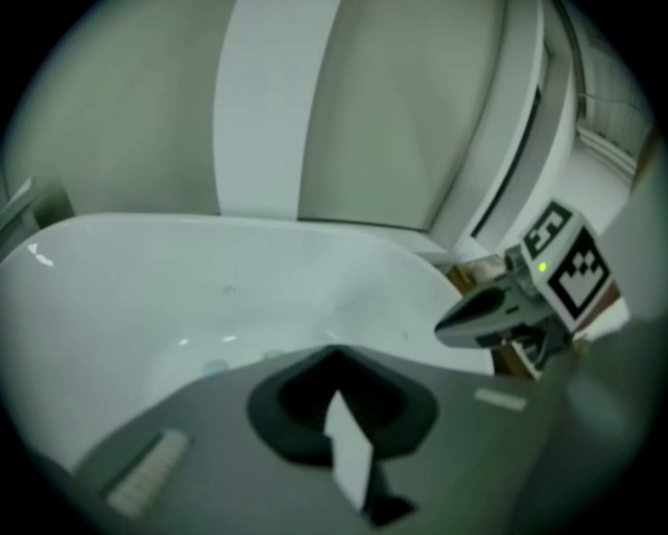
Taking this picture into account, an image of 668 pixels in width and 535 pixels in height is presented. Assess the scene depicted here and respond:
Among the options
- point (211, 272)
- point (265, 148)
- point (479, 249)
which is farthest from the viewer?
point (479, 249)

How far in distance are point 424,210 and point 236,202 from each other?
845mm

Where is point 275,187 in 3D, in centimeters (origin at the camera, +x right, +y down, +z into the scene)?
(-15.1, -20.2, 34.9)

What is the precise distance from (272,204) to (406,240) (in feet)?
1.971

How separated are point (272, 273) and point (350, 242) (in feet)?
0.777

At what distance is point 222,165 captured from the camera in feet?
0.884

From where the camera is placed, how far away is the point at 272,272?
42.4 centimetres

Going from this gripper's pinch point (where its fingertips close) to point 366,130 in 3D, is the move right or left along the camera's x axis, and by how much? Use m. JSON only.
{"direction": "right", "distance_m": 0.097}

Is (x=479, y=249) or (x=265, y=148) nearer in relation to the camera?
(x=265, y=148)

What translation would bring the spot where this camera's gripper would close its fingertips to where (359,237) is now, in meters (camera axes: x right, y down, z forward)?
(0.059, -0.144, 0.332)

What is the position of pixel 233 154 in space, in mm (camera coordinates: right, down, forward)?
(-225, -252, 262)

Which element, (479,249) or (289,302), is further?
(479,249)

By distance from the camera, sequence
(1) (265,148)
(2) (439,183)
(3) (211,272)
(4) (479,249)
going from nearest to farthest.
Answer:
(1) (265,148) → (3) (211,272) → (2) (439,183) → (4) (479,249)

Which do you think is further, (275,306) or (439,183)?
(439,183)

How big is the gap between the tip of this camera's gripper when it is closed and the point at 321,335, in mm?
499

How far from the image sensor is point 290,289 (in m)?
0.478

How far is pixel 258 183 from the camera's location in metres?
0.328

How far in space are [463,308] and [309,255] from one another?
1.225 ft

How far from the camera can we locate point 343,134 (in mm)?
425

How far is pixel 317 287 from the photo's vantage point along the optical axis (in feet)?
1.675

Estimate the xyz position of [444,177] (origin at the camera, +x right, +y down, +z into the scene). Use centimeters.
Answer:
(53.8, -46.0, 62.7)

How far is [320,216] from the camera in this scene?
62.4 centimetres

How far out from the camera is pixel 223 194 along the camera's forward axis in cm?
31.3

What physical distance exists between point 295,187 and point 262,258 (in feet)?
0.668

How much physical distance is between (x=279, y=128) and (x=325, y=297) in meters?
0.498

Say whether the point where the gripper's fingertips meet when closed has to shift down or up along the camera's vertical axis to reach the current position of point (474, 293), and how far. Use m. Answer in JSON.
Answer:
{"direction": "up", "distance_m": 0.025}

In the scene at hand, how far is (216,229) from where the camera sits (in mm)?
311
